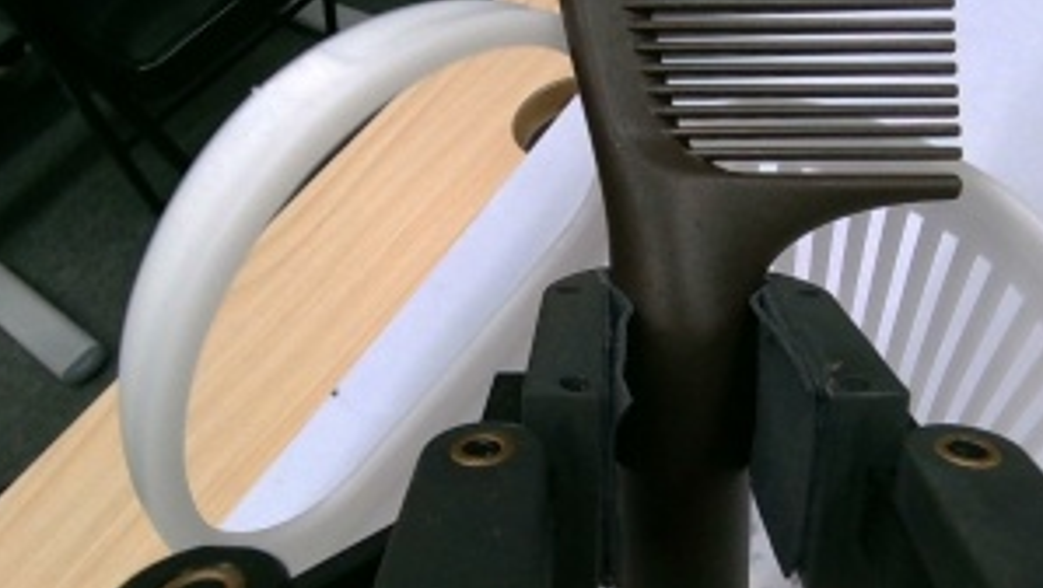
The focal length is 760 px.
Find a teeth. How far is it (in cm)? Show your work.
Pixel: (792, 26)
Edge pixels: (634, 43), (949, 33)
Size in the image = √((949 − 634)² + (43 − 33)²) = 315 px
Actual size ≈ 4.2 cm
Distance from the camera = focal length × actual size / size in the image = 760 × 4.2 / 315 = 10.1 cm
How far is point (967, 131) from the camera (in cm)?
24.9
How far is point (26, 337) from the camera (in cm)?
113.5
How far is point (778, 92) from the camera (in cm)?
10.0
